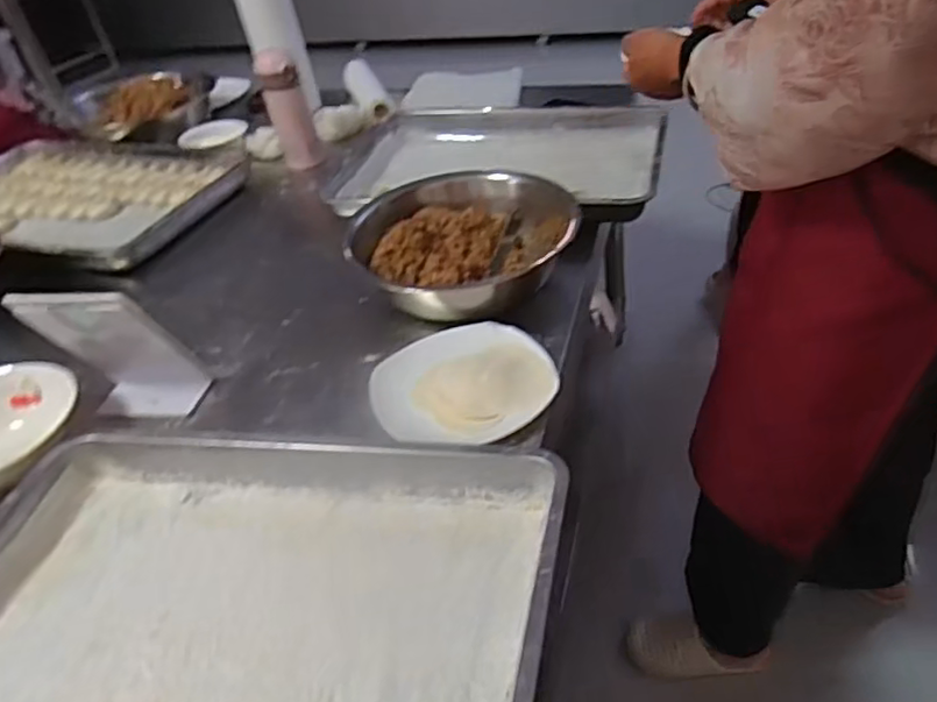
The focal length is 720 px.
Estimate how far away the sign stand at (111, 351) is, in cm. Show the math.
Opposite edges: (3, 298), (212, 382)
Physical size: about 23.1 cm
Size in the image = sqrt((212 - 3)^2 + (382 - 298)^2) = 225 px
Depth = focal length * physical size / size in the image = 720 * 23.1 / 225 = 73.9 cm
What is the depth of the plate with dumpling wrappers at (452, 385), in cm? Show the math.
Opposite edges: (372, 411), (555, 365)
Physical size: about 19.6 cm
Size in the image = sqrt((555 - 372)^2 + (411 - 365)^2) = 189 px
Depth = focal length * physical size / size in the image = 720 * 19.6 / 189 = 74.7 cm
